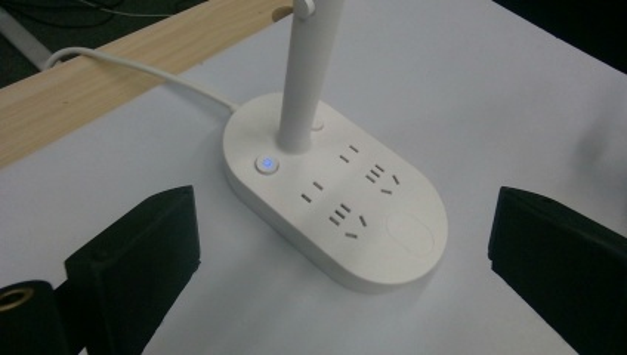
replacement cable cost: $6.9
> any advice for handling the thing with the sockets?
keep metal and liquids out of the slots
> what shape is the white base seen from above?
elongated oval with rounded ends
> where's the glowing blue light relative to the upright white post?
It's on the base, right next to the bottom of the post.
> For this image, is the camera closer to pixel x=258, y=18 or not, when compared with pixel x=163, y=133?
Nope.
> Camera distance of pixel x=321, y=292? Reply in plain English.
Around 8 inches.
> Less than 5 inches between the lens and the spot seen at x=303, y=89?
Nope.
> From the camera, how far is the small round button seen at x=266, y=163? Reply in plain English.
About 9 inches.
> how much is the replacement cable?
$6.9
